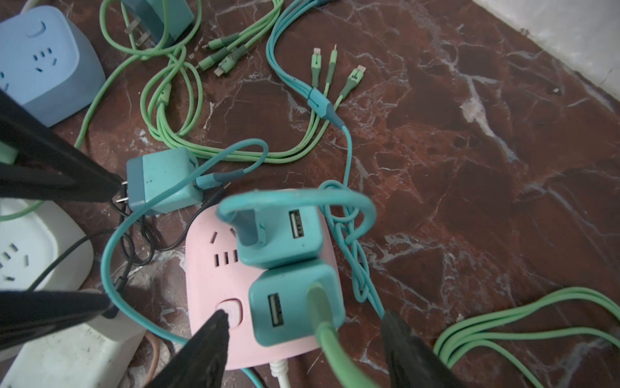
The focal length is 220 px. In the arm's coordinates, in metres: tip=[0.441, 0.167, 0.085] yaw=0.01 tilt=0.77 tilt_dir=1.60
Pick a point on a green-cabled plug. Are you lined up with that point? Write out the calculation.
Green-cabled plug: pixel (291, 289)
Going straight down, the gripper lands at: (299, 319)
Gap right in the picture ≈ -0.004 m
Gap up in the picture ≈ 0.012 m
Picture right, in the arm's axes = (cos(yaw), sin(yaw)) = (cos(0.01), sin(0.01)) = (1.000, 0.010)
Picture up, in the arm's axes = (-sin(yaw), cos(yaw)) = (-0.010, 1.000)
Move = gap right × picture right + gap up × picture up = -0.004 × (1.000, 0.010) + 0.012 × (-0.010, 1.000) = (-0.004, 0.012) m
Goal = tip + move = (0.441, 0.167) + (-0.004, 0.012) = (0.437, 0.179) m
Length of the move = √((-0.004)² + 0.012²) = 0.013 m
Lined up (within 0.02 m)? 0.013 < 0.02, so yes
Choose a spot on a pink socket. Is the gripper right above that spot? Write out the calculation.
Pink socket: pixel (201, 285)
Going straight down, the gripper lands at: (299, 319)
Gap right in the picture ≈ -0.065 m
Gap up in the picture ≈ 0.011 m
Picture right, in the arm's axes = (cos(yaw), sin(yaw)) = (cos(0.01), sin(0.01)) = (1.000, 0.010)
Picture up, in the arm's axes = (-sin(yaw), cos(yaw)) = (-0.010, 1.000)
Move = gap right × picture right + gap up × picture up = -0.065 × (1.000, 0.010) + 0.011 × (-0.010, 1.000) = (-0.065, 0.010) m
Goal = tip + move = (0.441, 0.167) + (-0.065, 0.010) = (0.376, 0.177) m
Length of the move = √((-0.065)² + 0.010²) = 0.066 m
Lined up (within 0.02 m)? 0.066 ≥ 0.02, so no
